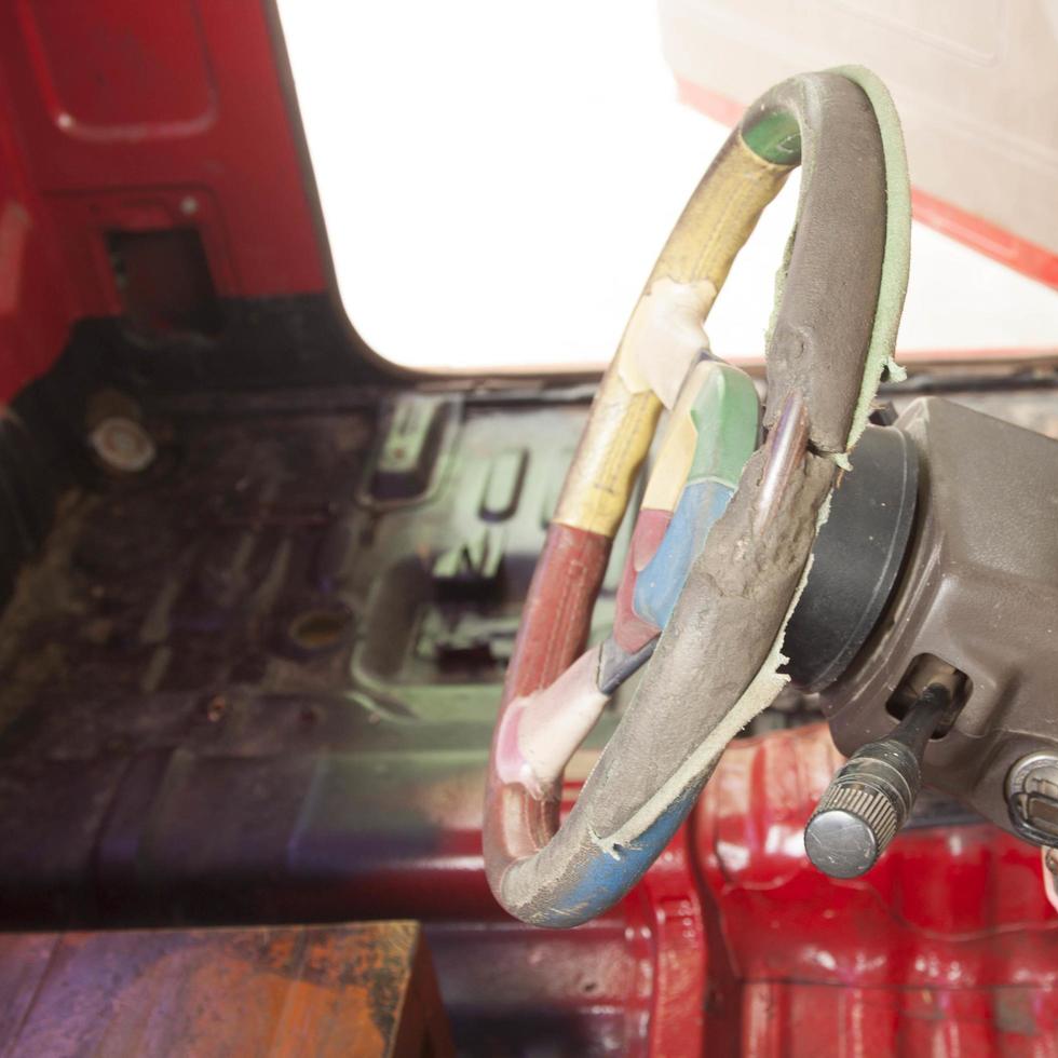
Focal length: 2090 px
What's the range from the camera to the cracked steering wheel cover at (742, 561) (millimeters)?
756 mm.

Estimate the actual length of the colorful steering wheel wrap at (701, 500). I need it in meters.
0.367 m.

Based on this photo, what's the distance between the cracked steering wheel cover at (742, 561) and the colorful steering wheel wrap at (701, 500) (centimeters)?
10.1 cm.

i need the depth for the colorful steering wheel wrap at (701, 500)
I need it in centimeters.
85.2 cm.

